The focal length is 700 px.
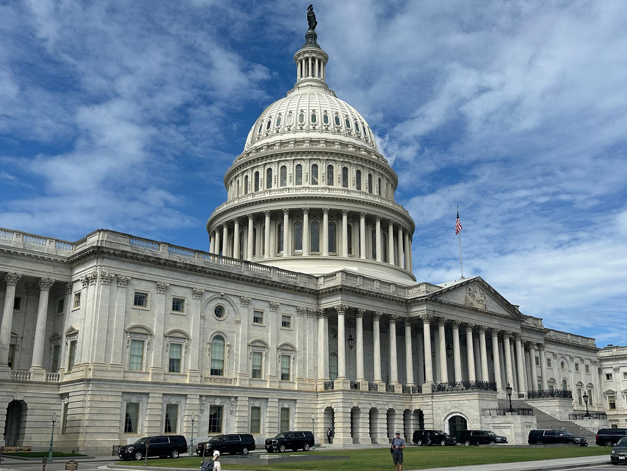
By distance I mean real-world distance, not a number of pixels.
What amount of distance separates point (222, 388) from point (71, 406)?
1209 cm

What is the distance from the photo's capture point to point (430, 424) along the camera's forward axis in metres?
66.9

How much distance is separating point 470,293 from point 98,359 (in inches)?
1613

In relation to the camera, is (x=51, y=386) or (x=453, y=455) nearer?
(x=453, y=455)

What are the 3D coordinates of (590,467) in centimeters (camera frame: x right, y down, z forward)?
(1327, 1110, 3268)

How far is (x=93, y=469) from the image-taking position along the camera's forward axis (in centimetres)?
3392

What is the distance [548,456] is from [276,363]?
29.4m

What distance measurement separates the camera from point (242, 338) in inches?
2427

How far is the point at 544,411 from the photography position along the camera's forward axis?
74628 mm

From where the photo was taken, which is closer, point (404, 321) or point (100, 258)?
point (100, 258)

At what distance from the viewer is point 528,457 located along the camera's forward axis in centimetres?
3835

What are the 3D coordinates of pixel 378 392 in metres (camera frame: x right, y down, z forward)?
(6.15, 14.91, 65.95)

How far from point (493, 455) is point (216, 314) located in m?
28.7

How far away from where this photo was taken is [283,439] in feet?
166

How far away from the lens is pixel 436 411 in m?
66.7

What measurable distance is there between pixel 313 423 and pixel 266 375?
658cm

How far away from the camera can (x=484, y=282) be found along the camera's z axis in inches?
3054

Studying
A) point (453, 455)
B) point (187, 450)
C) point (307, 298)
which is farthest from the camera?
point (307, 298)

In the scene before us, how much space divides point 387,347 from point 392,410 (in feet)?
28.3

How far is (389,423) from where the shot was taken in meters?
67.1

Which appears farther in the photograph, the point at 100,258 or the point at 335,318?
the point at 335,318

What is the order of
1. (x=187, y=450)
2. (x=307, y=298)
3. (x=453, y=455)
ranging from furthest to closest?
(x=307, y=298)
(x=187, y=450)
(x=453, y=455)

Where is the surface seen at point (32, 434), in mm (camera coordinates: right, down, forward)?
(-20429, 14463, 51952)
